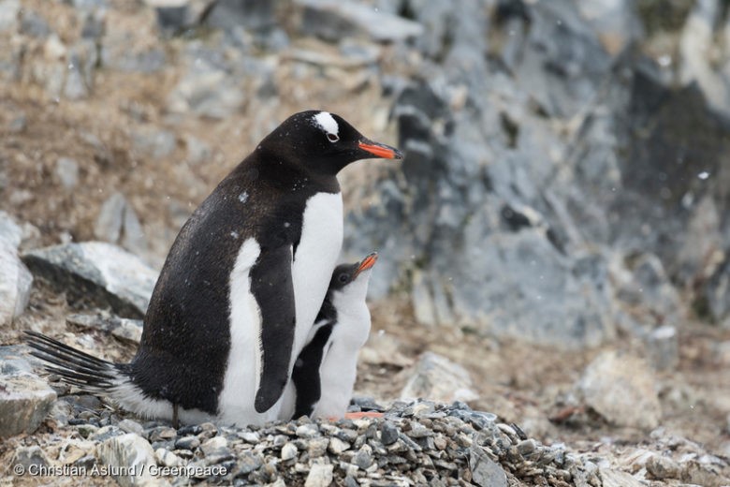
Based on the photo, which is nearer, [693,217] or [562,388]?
[562,388]

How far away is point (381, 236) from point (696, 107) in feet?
17.9

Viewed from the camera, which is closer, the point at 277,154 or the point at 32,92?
the point at 277,154

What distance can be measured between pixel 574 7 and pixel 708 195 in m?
2.87

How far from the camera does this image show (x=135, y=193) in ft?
53.5

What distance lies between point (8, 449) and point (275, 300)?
1443mm

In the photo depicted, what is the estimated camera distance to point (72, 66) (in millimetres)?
17031

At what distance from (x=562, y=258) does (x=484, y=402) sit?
5.37 metres

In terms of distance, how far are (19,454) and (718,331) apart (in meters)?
14.1

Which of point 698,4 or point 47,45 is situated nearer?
point 47,45

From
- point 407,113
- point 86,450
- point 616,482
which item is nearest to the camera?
point 86,450

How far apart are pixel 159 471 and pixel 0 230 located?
17.5 ft

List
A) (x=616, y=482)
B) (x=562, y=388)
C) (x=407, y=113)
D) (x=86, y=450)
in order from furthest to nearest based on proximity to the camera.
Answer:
(x=407, y=113) → (x=562, y=388) → (x=616, y=482) → (x=86, y=450)

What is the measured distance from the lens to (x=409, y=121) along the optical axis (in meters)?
18.2

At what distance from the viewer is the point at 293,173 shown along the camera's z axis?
8719 millimetres

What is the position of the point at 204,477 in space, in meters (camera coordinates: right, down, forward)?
(-0.65, 0.94, 6.97)

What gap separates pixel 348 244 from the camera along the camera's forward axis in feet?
57.6

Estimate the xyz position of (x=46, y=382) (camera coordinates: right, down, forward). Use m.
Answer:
(-1.49, 0.65, 8.07)

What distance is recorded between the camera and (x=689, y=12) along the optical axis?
21.1 metres

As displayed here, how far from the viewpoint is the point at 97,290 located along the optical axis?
11703mm

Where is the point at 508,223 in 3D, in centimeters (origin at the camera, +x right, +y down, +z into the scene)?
(151, -21, 1812)

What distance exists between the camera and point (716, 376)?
693 inches

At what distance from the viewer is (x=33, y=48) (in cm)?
1661
